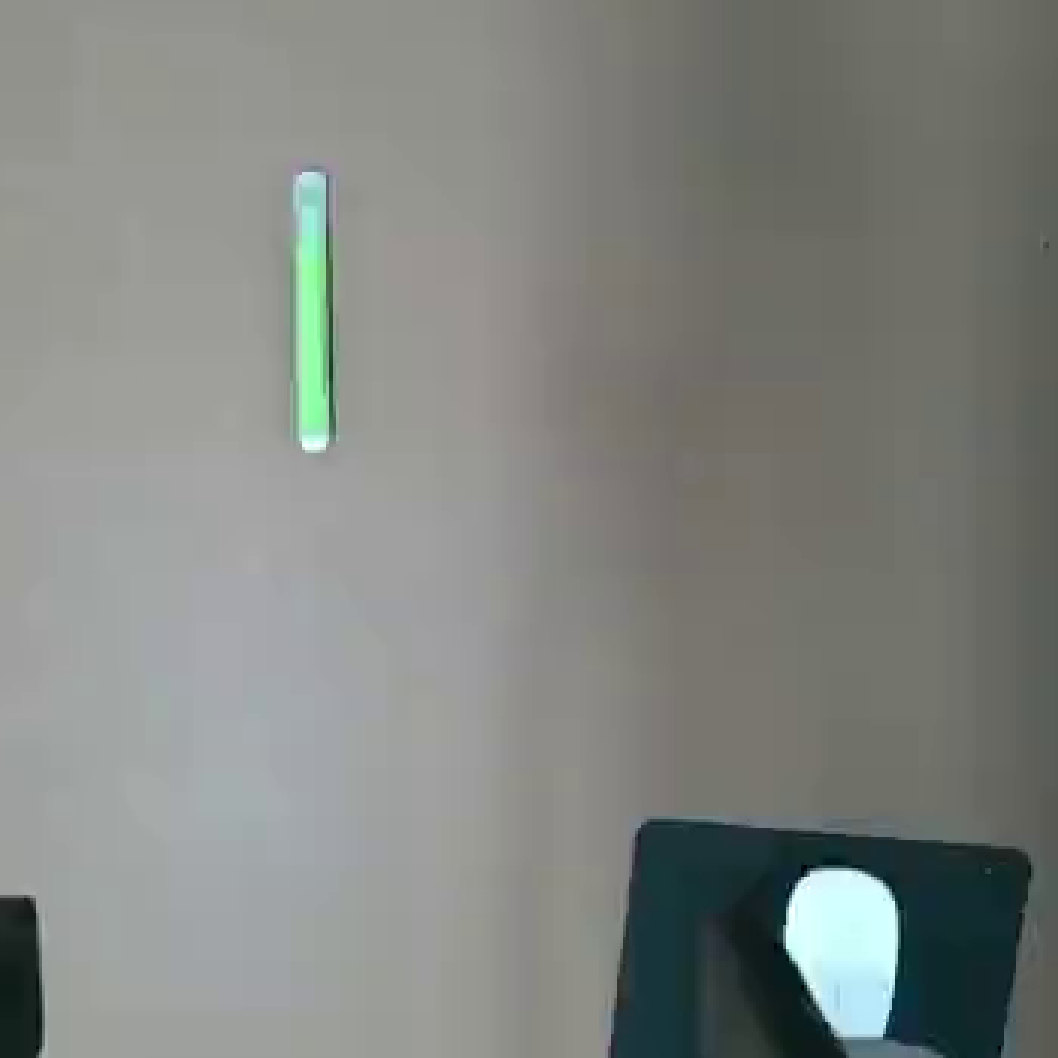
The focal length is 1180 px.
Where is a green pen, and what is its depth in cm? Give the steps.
Pixel: (309, 185)
Edges: (314, 170), (314, 451)
Span in pixels = 451 - 170 = 281 px
Actual span ≈ 13.6 cm
Distance from the camera = focal length × actual span / span in pixels = 1180 × 13.6 / 281 = 57.1 cm
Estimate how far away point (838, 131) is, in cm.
56.2
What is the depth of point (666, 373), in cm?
57.8
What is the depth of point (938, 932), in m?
0.611
